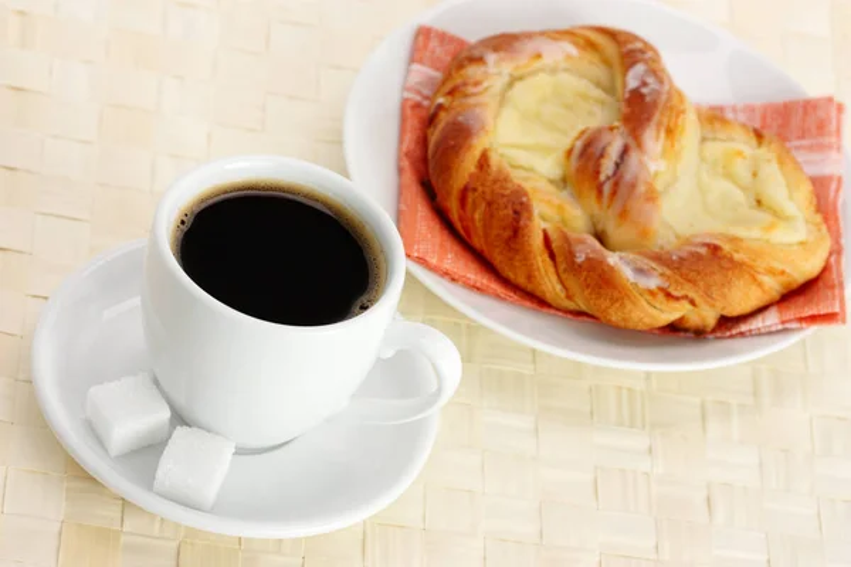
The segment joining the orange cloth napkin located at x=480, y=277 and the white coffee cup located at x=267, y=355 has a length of thirteen centimetres.
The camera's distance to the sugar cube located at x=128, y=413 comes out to forty-three centimetres.
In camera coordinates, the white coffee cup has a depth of forty-one centimetres.
